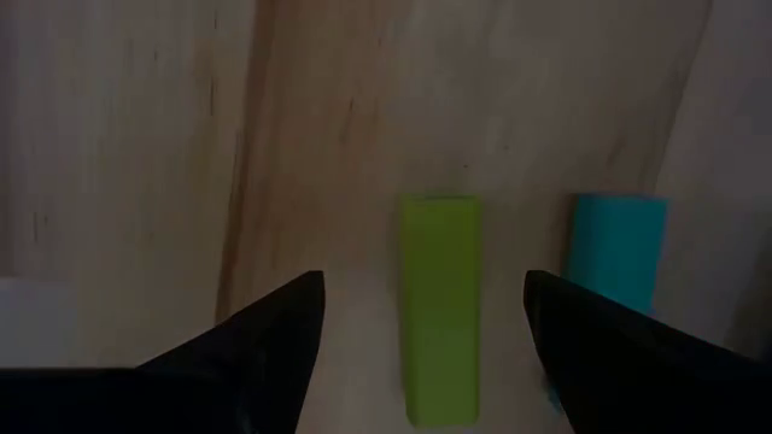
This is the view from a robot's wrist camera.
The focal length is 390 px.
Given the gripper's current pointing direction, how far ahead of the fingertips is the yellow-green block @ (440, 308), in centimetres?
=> approximately 0.9 cm
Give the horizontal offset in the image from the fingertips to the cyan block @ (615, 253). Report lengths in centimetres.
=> right 6.1 cm
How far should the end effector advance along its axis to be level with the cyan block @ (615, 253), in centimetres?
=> approximately 1.4 cm
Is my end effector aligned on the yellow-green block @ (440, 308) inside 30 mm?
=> yes
